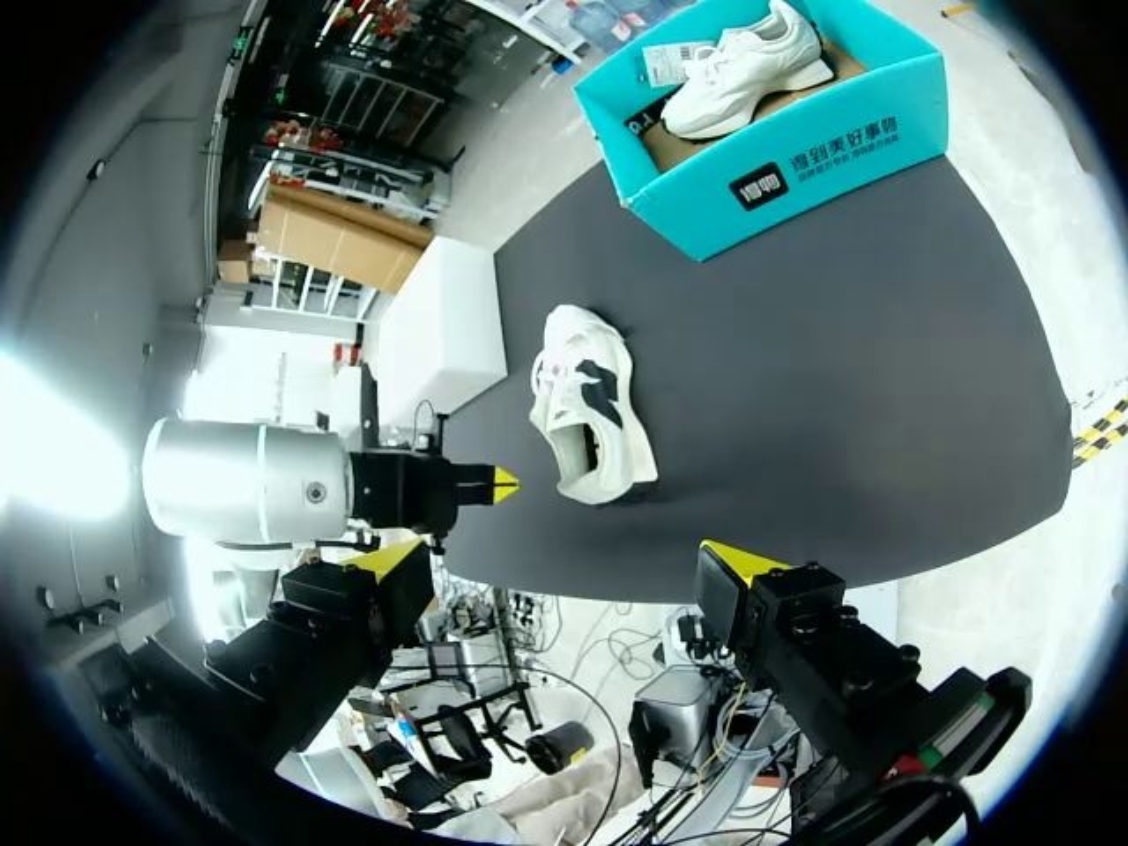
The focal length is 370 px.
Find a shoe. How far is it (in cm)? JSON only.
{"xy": [586, 418], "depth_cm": 43.2}
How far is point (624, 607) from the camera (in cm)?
135.9
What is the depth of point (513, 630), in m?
1.84
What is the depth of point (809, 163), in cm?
24.2
